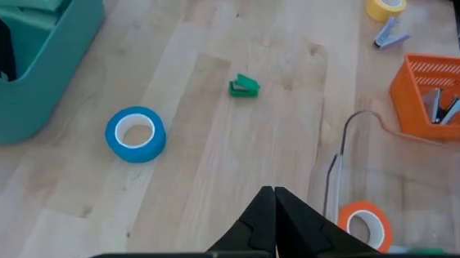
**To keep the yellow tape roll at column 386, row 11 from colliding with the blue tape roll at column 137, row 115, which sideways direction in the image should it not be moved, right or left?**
left

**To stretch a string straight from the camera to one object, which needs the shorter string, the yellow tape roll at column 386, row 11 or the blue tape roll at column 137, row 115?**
the blue tape roll

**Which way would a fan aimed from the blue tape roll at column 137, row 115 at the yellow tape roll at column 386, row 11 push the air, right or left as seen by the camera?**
right

